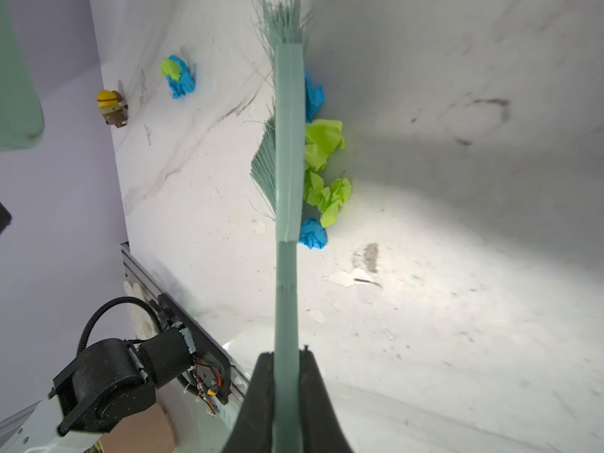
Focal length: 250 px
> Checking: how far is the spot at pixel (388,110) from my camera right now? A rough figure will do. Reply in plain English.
14 centimeters from the camera.
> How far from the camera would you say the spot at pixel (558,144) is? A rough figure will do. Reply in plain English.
10 centimeters from the camera.
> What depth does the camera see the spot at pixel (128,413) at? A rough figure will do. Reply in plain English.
The spot at pixel (128,413) sits about 29 centimeters away.
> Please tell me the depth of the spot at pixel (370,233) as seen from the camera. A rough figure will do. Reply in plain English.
16 centimeters, roughly.
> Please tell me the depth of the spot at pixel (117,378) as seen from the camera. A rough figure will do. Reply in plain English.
It's about 27 centimeters away.
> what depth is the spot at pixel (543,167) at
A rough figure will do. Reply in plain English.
Estimated at 11 centimeters.
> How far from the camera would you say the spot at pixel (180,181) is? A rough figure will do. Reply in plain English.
The depth is 30 centimeters.
